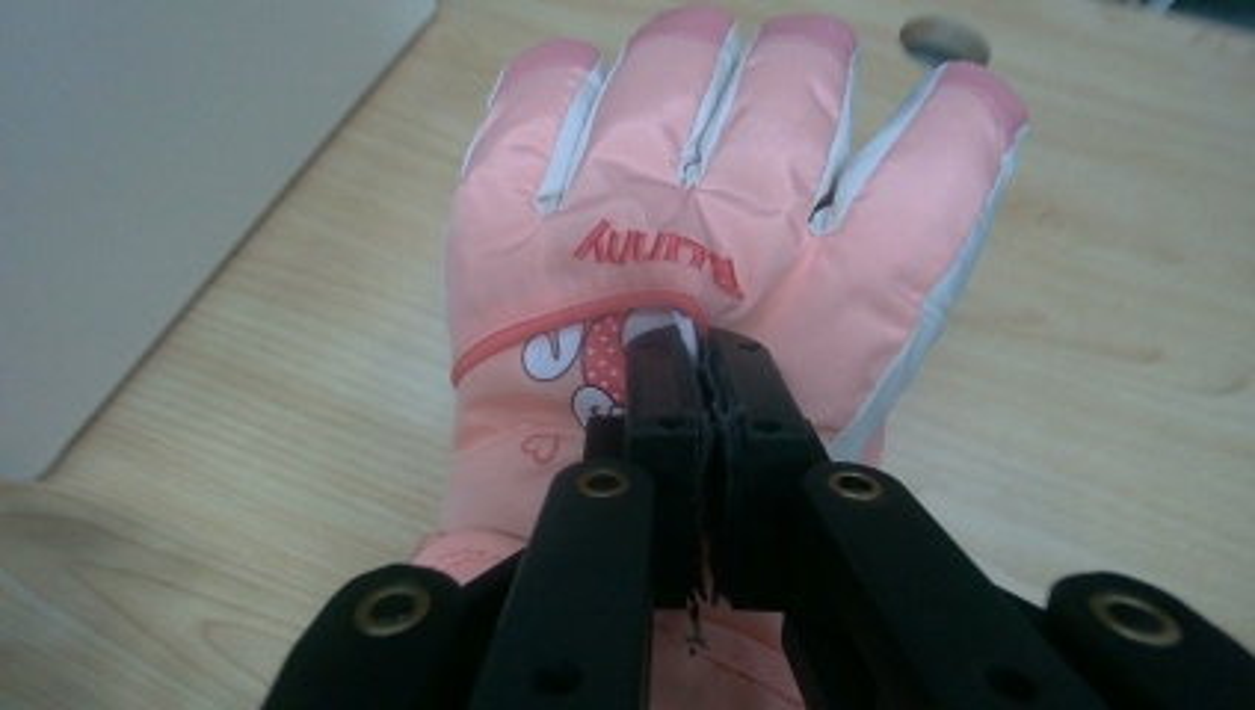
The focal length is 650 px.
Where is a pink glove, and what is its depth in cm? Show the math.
Position in the image: (664, 202)
Opposite edges: (447, 279), (942, 325)
Span in pixels = sqrt((942 - 447)^2 + (325 - 279)^2) = 497 px
Real span: about 9.8 cm
Depth = focal length * real span / span in pixels = 650 * 9.8 / 497 = 12.8 cm
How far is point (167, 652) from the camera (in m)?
0.196
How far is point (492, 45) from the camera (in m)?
0.333
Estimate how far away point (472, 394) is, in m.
0.120
